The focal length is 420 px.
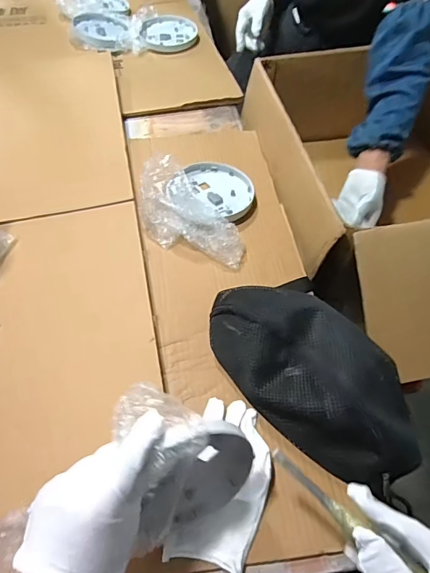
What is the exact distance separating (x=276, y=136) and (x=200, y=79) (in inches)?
10.29

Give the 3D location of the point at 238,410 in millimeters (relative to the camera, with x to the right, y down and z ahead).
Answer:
(26, 143, 473)

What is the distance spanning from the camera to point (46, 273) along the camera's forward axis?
0.554 meters

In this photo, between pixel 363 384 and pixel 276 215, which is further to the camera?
pixel 276 215

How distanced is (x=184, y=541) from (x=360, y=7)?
38.15 inches

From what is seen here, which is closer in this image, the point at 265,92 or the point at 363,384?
the point at 363,384

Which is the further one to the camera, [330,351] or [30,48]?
[30,48]

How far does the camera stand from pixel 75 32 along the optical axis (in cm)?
92.7

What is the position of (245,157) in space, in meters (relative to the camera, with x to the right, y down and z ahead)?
(0.053, -0.228, 0.752)

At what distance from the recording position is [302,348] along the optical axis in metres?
0.465

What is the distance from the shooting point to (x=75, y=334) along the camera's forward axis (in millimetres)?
507

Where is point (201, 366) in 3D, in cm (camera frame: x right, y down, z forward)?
(-1.7, 10.0, 51.2)

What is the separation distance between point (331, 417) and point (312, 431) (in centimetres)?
2.9

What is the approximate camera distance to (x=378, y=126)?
77.9 centimetres

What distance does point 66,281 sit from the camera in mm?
549

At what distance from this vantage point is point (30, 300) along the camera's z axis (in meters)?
0.531

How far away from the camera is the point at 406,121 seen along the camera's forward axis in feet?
2.538

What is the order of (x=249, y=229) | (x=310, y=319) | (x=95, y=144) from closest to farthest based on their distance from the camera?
(x=310, y=319) < (x=249, y=229) < (x=95, y=144)

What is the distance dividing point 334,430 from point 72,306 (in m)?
0.347

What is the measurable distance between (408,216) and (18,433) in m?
0.838

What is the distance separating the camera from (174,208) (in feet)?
1.999

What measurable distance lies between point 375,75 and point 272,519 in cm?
78.1

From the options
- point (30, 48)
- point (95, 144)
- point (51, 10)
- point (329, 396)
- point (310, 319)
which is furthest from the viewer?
point (51, 10)
